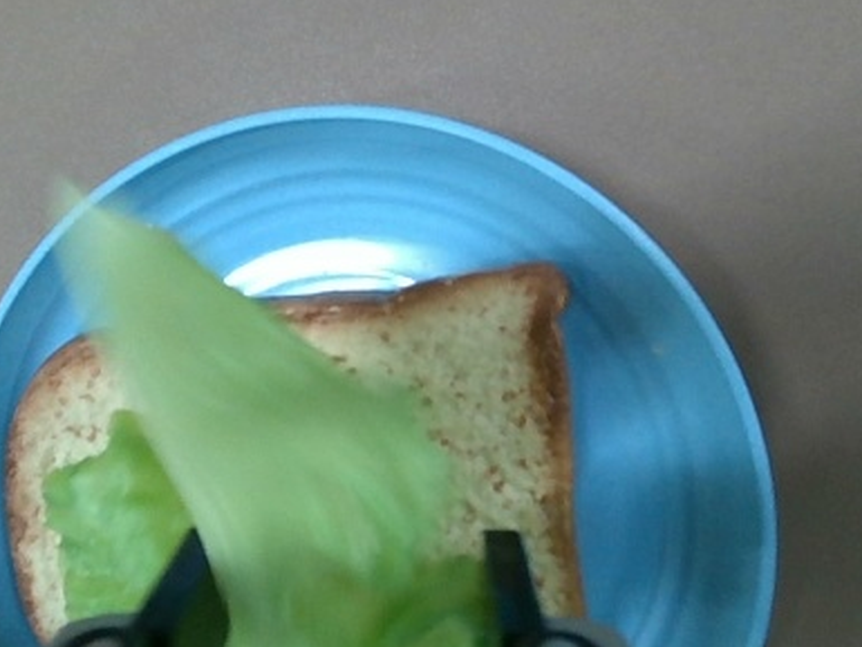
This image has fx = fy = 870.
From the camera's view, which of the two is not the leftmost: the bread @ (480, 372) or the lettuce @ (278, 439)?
the bread

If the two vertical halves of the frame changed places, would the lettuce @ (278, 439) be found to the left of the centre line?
no

